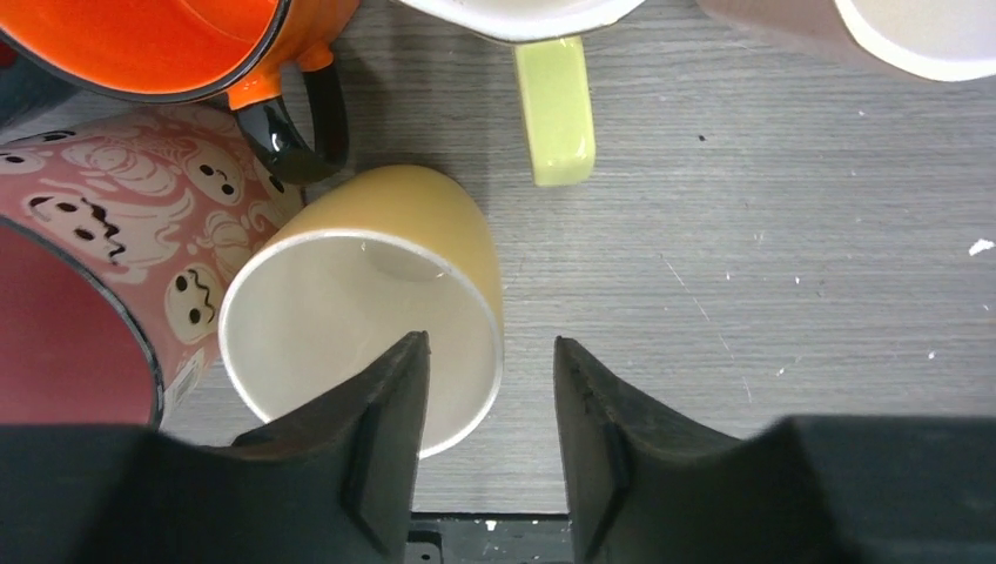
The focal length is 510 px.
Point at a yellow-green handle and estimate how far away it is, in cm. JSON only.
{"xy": [551, 71], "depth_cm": 10.9}
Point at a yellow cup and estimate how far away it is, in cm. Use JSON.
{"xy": [375, 269], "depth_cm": 24.1}
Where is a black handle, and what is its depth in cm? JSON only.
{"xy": [298, 165], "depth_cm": 14.8}
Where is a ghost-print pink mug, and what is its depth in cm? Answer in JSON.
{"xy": [143, 202], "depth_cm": 13.6}
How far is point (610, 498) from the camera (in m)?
0.08
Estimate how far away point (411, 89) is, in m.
0.20
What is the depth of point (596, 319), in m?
0.26
